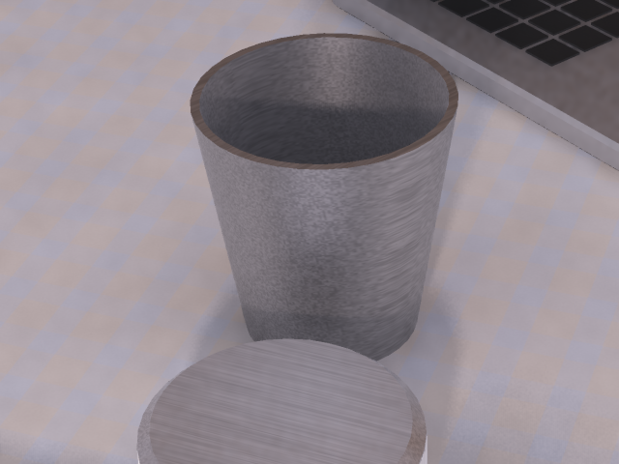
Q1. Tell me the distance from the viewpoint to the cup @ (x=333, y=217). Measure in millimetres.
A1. I'd estimate 528 millimetres.

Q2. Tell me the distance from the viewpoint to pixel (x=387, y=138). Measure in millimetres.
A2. I'd estimate 591 millimetres.

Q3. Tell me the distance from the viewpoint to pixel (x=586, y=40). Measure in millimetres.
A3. I'd estimate 729 millimetres.

